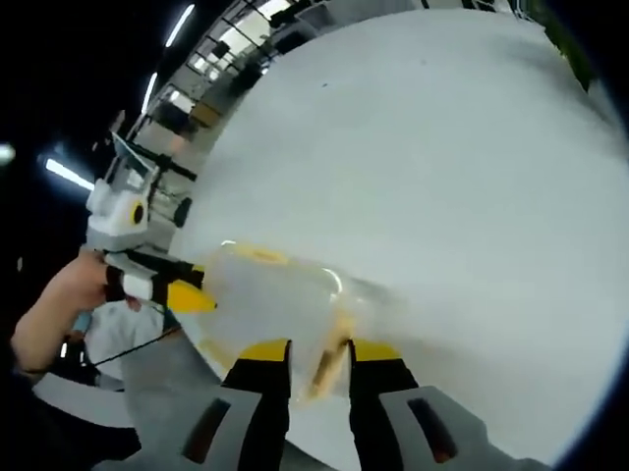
Tell me the distance between the surface at (334, 196) and the surface at (406, 341). 7.0 in
What is the depth value of the surface at (413, 236)? 7.0 in
I'd like to know the distance between the surface at (459, 93) and the surface at (298, 203). 11.3 in
what is distance of the surface at (354, 312) to the camera 7.4 in
What is the depth value of the surface at (459, 93)? 7.1 in
